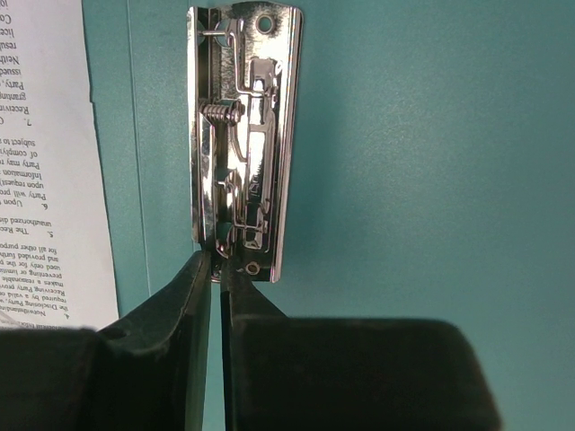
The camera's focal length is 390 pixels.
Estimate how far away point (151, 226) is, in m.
0.150
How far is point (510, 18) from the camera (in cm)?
10.3
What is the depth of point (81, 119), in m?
0.136
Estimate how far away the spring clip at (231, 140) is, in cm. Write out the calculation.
Actual size ≈ 3.4 cm
Endpoints: (190, 140), (292, 142)
Size in pixels = √((292 − 190)² + (142 − 140)²) = 102 px
Distance from the camera = focal length × actual size / size in pixels = 390 × 3.4 / 102 = 13.0 cm
